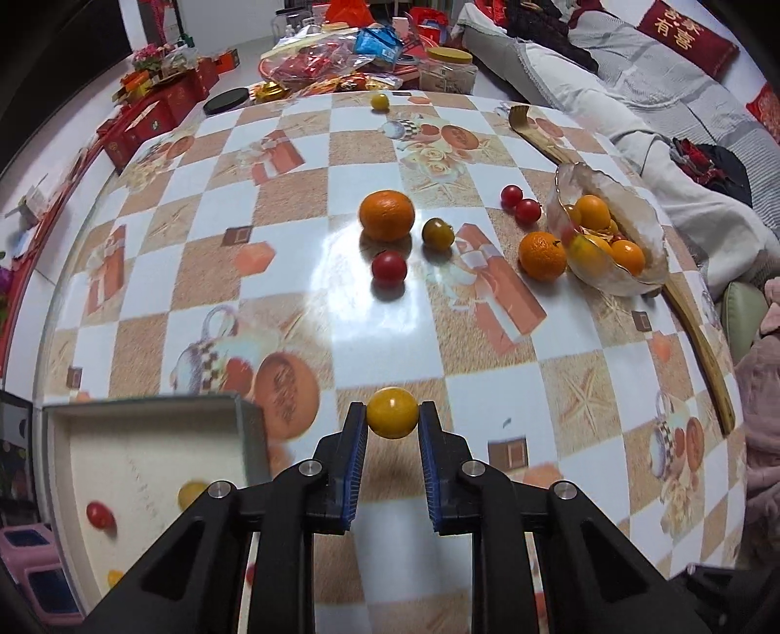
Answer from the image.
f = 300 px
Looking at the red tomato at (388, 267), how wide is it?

22 mm

